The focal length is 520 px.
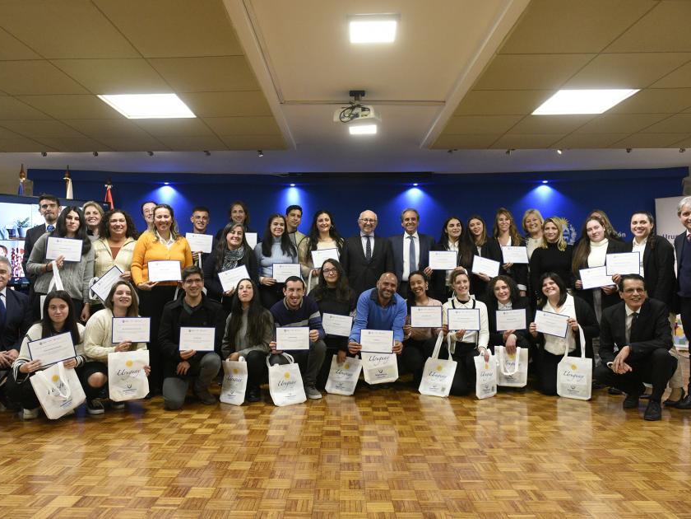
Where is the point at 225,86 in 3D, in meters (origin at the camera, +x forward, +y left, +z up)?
(4.52, 1.05, 1.51)

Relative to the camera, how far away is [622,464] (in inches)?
119

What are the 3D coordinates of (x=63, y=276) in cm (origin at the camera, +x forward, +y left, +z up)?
(454, 250, -15)

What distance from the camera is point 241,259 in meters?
5.05

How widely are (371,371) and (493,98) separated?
109 inches

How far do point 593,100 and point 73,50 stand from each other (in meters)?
4.59

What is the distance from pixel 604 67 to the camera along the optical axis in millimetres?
4179

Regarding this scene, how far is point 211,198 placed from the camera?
406 inches

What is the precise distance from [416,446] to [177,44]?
3.17 m

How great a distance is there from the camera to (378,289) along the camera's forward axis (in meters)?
4.93

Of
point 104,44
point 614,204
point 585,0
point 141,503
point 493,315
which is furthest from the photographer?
point 614,204

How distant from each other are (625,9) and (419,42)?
1514mm

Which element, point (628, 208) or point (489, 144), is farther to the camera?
point (628, 208)

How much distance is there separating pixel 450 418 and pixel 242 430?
1561 millimetres

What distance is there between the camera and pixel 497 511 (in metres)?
2.41

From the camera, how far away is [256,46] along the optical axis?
13.2 feet

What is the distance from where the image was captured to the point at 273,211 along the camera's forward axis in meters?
10.3

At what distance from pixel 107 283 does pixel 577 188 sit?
9000 mm

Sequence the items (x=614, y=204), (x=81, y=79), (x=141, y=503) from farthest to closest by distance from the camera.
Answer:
(x=614, y=204) > (x=81, y=79) > (x=141, y=503)

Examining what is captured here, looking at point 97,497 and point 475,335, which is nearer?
point 97,497

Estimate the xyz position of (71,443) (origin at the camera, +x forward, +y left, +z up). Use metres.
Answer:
(3.34, 1.78, -1.20)

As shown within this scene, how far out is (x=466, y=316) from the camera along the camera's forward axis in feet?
15.8

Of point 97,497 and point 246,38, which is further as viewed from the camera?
point 246,38
